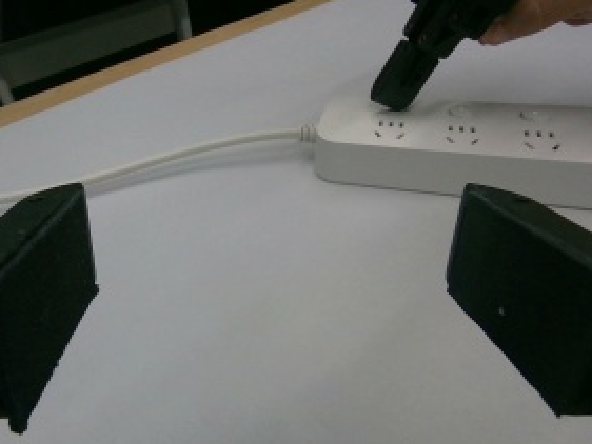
Is pixel 331,325 nearer to the point the photo was taken from than the white power strip seen at 508,152? Answer yes or no. Yes
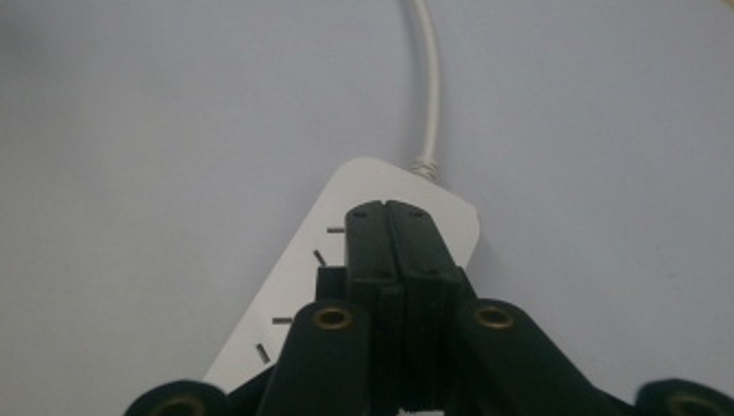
Is pixel 702,136 nearer to the point the photo was taken from than pixel 27,310? Answer yes or no. No
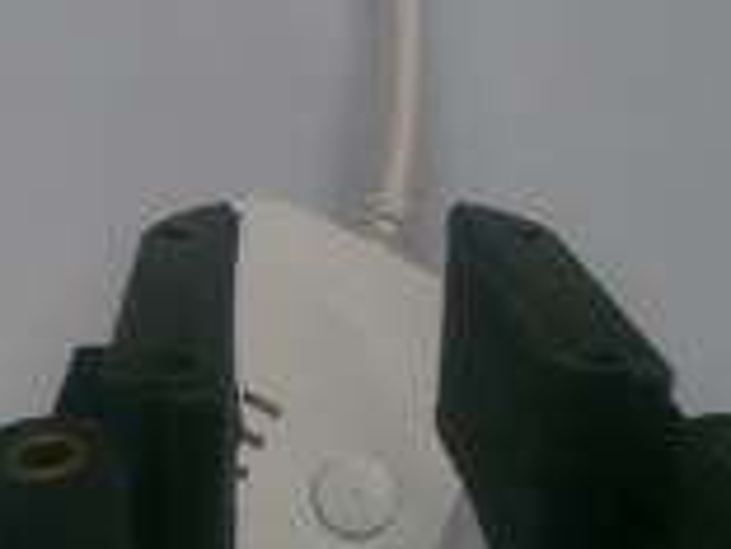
Is pixel 35,251 nearer to the point the photo was taken from than the strip seen at 330,368? Answer yes or no. No
